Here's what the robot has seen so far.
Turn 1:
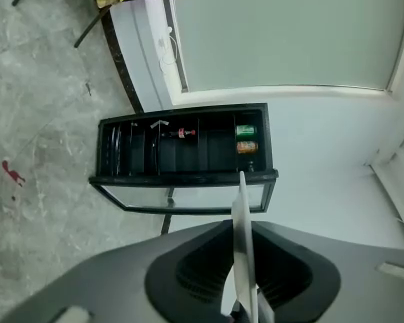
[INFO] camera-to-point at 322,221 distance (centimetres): 119.5
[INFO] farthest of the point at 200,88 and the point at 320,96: point at 200,88
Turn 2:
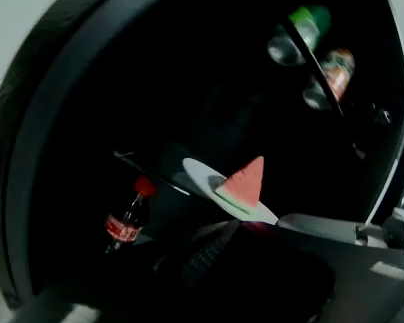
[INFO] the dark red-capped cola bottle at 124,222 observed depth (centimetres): 20.5
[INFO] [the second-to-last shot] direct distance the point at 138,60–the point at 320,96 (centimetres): 141.5
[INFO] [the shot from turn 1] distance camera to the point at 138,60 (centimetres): 95.7
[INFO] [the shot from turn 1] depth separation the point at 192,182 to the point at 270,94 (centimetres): 32.2
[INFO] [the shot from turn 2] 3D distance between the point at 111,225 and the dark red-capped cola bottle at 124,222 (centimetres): 2.1
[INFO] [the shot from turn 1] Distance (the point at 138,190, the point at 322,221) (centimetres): 178.6
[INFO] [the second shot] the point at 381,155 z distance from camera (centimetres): 14.3
